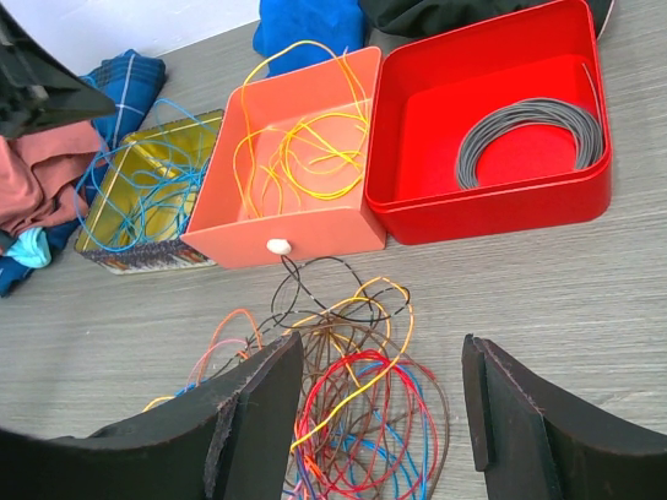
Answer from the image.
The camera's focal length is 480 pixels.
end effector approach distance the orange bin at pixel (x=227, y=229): 231 millimetres.
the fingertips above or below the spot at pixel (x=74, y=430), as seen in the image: Above.
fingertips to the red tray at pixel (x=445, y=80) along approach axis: 388 millimetres.
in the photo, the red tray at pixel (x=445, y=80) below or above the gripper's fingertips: Above.
